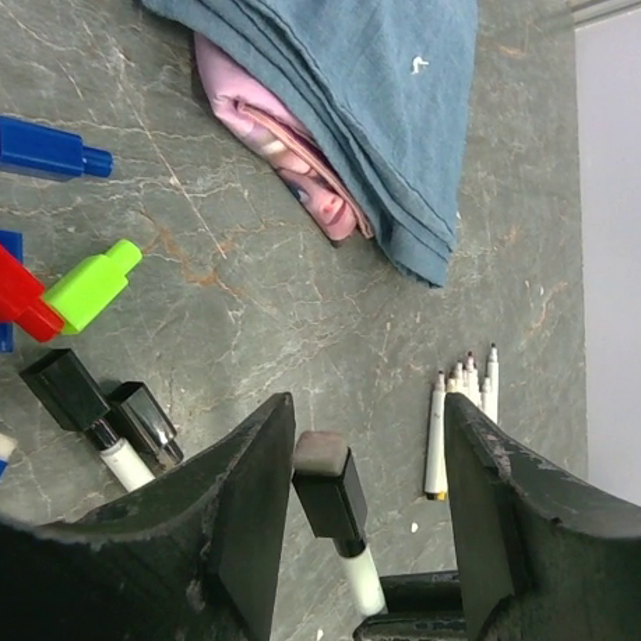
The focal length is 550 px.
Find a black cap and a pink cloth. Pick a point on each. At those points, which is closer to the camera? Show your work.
Black cap: at (138, 418), depth ≈ 17.7 cm
Pink cloth: at (247, 109), depth ≈ 21.8 cm
Compare the depths: 17.7 < 21.8
Closer to the camera: black cap
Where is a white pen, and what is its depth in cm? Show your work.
Location: (433, 479)
Opposite edges: (436, 380), (436, 499)
Apparent size = 499 − 380 = 119 px
Physical size ≈ 7.8 cm
Depth = focal length × physical size ÷ apparent size = 550 × 7.8 ÷ 119 = 36.1 cm
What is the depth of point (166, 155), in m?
0.203
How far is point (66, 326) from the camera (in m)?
0.162
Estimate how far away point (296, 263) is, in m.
0.260
